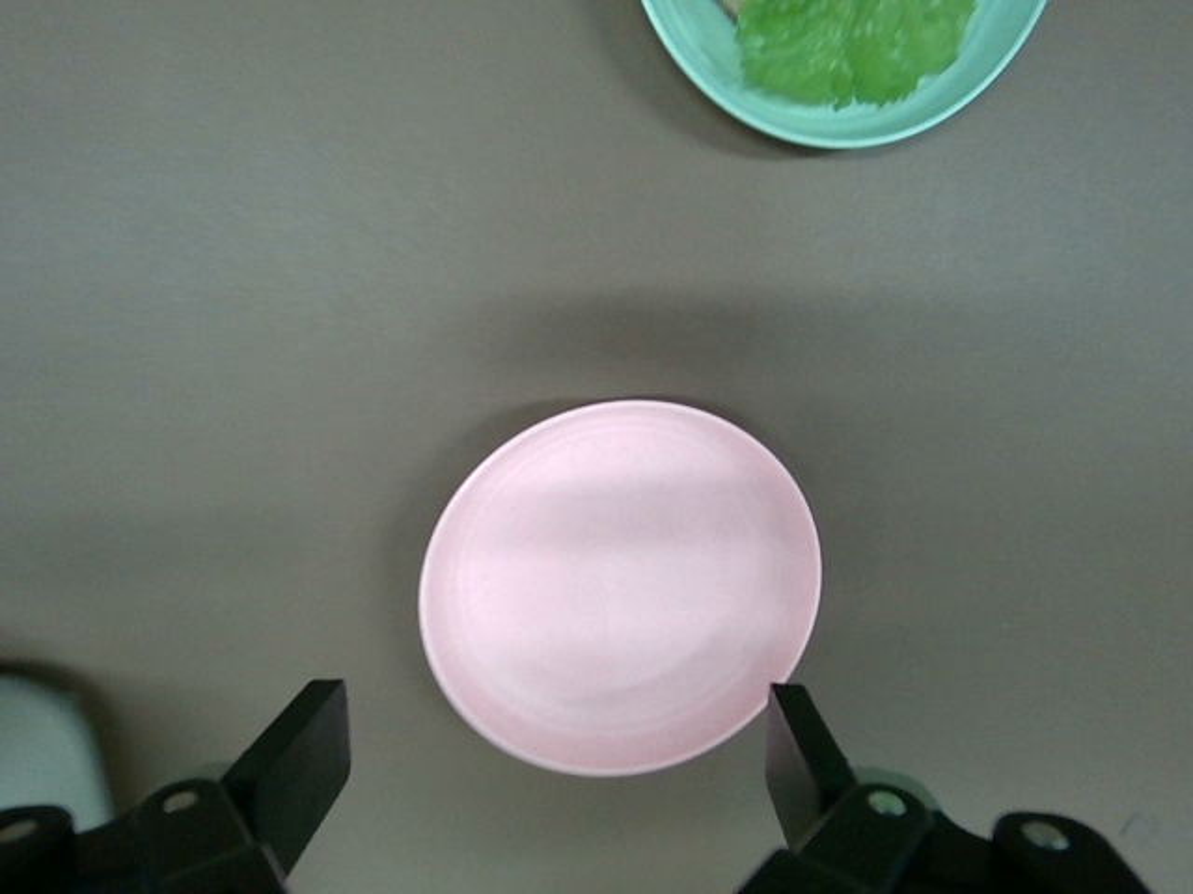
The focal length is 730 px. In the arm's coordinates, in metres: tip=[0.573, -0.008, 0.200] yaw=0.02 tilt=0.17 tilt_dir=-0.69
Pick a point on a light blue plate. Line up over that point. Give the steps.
Light blue plate: pixel (694, 28)
Going straight down, the gripper lands at: (530, 507)
Offset right in the picture ≈ 0.077 m
Offset up in the picture ≈ 0.209 m
Picture right, in the arm's axes = (cos(yaw), sin(yaw)) = (cos(0.02), sin(0.02)) = (1.000, 0.020)
Picture up, in the arm's axes = (-sin(yaw), cos(yaw)) = (-0.020, 1.000)
Move = offset right * picture right + offset up * picture up = 0.077 * (1.000, 0.020) + 0.209 * (-0.020, 1.000) = (0.073, 0.211) m
Goal = tip + move = (0.573, -0.008) + (0.073, 0.211) = (0.646, 0.203) m
Distance to move = sqrt(0.073^2 + 0.211^2) = 0.223 m
Lined up already (within 0.02 m)? 0.223 >= 0.02, so no
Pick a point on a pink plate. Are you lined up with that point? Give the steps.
Pink plate: pixel (619, 596)
Going straight down, the gripper lands at: (530, 507)
Offset right in the picture ≈ 0.043 m
Offset up in the picture ≈ -0.052 m
Picture right, in the arm's axes = (cos(yaw), sin(yaw)) = (cos(0.02), sin(0.02)) = (1.000, 0.020)
Picture up, in the arm's axes = (-sin(yaw), cos(yaw)) = (-0.020, 1.000)
Move = offset right * picture right + offset up * picture up = 0.043 * (1.000, 0.020) + (-0.052) * (-0.020, 1.000) = (0.044, -0.051) m
Goal = tip + move = (0.573, -0.008) + (0.044, -0.051) = (0.617, -0.059) m
Distance to move = sqrt(0.044^2 + (-0.051)^2) = 0.067 m
Lined up (within 0.02 m)? 0.067 >= 0.02, so no
